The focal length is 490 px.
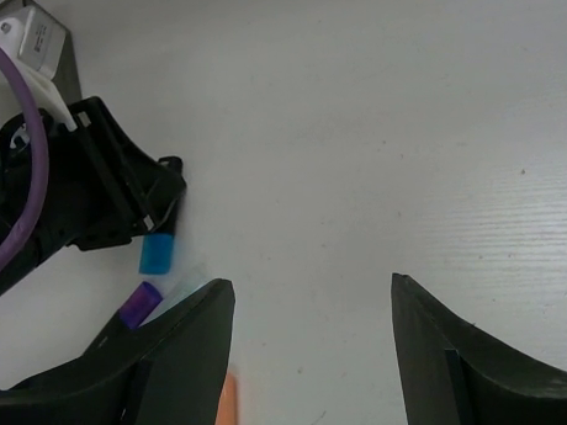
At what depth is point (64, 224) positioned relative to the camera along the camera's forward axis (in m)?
0.306

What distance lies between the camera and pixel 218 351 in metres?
0.128

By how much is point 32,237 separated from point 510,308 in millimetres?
283

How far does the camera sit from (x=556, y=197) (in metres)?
0.295

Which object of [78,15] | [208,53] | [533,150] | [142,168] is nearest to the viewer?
[533,150]

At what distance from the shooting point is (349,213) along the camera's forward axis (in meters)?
0.356

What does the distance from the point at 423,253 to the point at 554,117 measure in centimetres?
12.6

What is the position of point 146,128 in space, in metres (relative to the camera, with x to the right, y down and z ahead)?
(-0.130, -0.080, 0.479)

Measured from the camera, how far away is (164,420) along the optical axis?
0.088 m

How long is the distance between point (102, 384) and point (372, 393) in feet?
0.882

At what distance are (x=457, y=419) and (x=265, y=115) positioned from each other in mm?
369

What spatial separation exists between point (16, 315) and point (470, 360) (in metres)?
0.493

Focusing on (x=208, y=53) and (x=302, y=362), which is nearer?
(x=302, y=362)

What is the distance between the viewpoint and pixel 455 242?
31.5cm

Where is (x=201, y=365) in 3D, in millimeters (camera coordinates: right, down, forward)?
(-18, 35, 111)

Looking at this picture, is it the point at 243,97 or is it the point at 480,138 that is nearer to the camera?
the point at 480,138

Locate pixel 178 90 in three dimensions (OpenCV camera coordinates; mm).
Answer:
(-99, -116, 476)

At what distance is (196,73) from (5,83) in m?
0.215

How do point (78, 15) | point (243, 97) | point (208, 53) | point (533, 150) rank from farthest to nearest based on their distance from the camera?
point (78, 15), point (208, 53), point (243, 97), point (533, 150)

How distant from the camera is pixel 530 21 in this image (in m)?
0.339

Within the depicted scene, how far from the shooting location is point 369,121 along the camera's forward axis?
1.224 ft

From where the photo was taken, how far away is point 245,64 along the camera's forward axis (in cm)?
44.8
